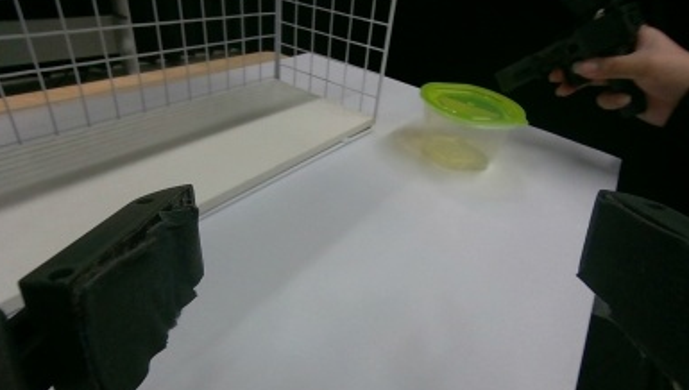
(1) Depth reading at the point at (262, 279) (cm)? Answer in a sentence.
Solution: The camera is 24.5 cm from the point at (262, 279).
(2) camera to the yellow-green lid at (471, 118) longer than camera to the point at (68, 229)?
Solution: yes
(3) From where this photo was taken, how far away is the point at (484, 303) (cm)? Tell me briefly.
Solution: Close to 25.1 cm.
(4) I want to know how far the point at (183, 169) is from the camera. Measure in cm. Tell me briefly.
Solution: Estimated at 31.0 cm.
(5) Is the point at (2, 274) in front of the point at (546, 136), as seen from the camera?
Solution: yes
